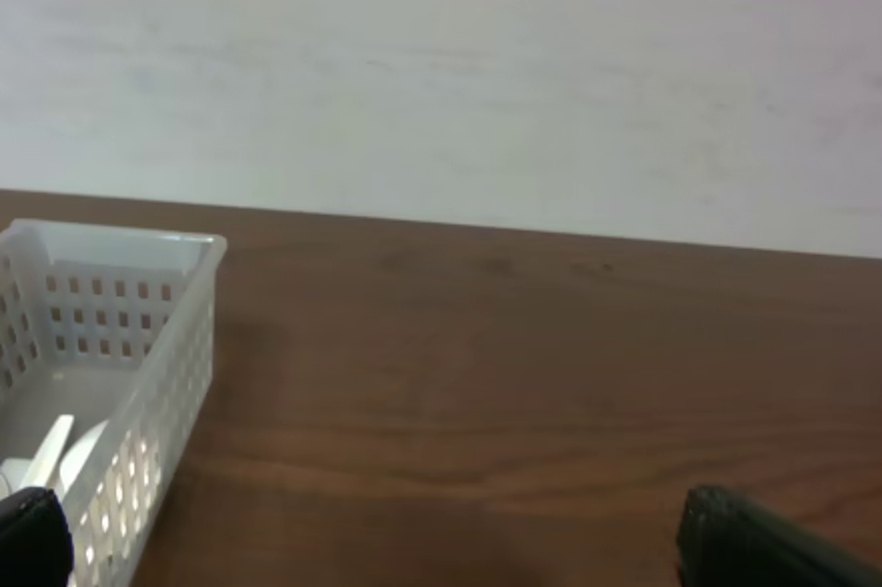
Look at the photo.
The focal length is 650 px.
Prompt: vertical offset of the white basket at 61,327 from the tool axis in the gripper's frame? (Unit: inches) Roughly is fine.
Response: down: 4 inches

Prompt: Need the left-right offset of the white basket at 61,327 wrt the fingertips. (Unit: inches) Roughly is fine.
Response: left: 7 inches

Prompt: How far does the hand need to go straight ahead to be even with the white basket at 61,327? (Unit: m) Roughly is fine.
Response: 0.27 metres

